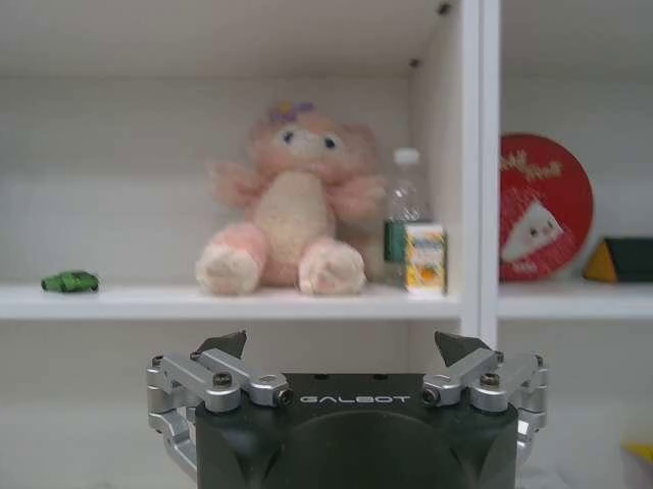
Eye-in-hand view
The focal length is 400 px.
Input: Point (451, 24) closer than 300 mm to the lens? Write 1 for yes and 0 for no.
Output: 0
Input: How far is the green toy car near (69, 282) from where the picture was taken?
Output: 457 mm
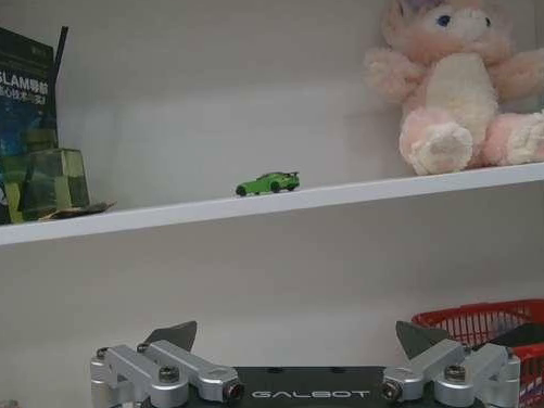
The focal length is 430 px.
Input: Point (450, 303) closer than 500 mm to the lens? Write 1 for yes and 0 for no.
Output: 0
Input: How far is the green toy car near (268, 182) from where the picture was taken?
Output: 509 mm
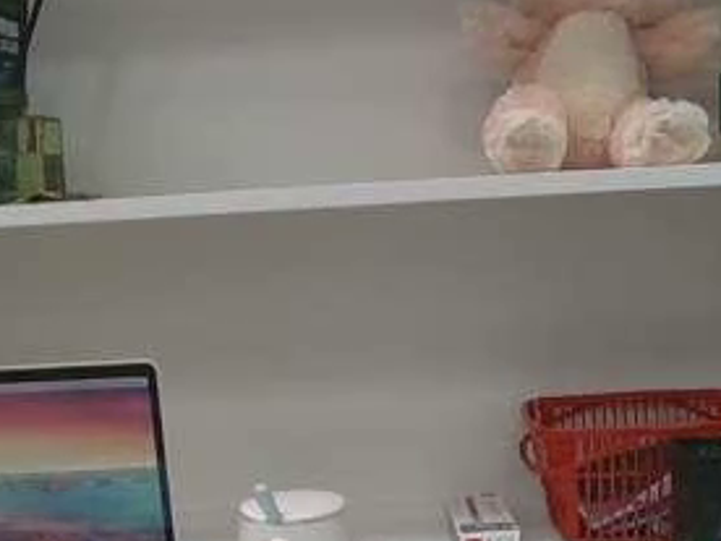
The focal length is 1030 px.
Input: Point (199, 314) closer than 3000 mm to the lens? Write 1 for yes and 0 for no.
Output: 1
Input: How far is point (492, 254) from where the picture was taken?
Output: 1100 mm
